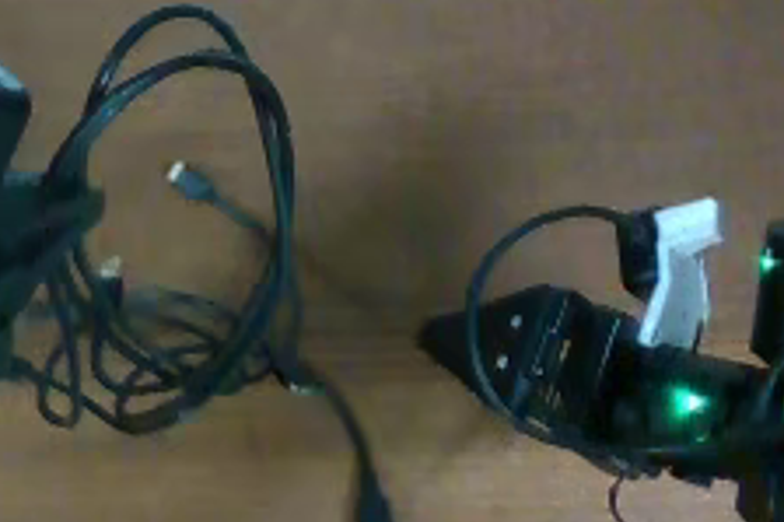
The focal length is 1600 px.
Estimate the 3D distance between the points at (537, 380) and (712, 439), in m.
0.085
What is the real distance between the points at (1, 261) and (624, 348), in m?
0.349
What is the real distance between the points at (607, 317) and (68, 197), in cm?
28.9
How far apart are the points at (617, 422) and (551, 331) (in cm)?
6.0
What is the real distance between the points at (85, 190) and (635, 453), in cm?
32.1
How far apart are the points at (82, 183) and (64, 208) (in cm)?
2.0
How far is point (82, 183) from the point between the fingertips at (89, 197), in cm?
0.9
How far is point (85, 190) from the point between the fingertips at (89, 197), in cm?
1.4
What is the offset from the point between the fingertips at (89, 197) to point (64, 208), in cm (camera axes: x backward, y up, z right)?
2.2, -0.6, -0.8
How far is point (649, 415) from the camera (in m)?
0.757
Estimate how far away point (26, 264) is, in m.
0.621
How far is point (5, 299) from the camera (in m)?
0.558
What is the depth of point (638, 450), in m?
0.770
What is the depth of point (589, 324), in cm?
76.3
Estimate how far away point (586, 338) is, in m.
0.762
